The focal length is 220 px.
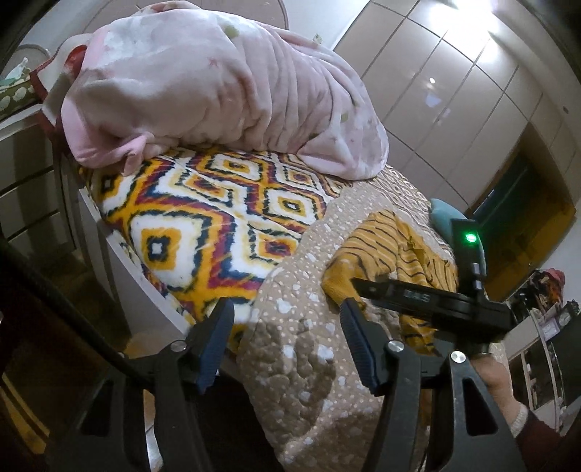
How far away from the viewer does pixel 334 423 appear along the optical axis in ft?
0.48

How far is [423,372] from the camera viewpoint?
63 mm

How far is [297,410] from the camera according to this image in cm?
14.4

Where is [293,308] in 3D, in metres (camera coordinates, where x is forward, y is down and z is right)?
(0.191, 0.057, 0.006)

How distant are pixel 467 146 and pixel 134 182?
2.53 metres

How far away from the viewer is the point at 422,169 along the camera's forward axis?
1864 millimetres

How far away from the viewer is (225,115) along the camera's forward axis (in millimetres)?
296

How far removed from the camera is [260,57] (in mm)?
260

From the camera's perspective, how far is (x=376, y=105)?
5.810ft

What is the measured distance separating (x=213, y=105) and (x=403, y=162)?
2.19m

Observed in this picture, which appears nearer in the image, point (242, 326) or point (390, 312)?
point (242, 326)

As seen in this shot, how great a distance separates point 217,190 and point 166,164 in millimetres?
79

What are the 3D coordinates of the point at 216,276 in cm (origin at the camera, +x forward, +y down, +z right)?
(18.6, 2.8, -6.1)

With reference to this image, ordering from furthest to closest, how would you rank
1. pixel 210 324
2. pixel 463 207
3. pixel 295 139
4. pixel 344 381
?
pixel 463 207
pixel 295 139
pixel 344 381
pixel 210 324

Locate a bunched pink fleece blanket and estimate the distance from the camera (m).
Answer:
[225,90], 0.249 m

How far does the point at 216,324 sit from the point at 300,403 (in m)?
0.12

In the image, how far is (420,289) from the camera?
0.16m

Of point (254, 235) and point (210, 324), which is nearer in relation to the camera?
point (210, 324)

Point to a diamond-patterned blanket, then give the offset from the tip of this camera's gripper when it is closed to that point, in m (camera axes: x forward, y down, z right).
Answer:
(203,217), offset (0.088, -0.062, -0.085)
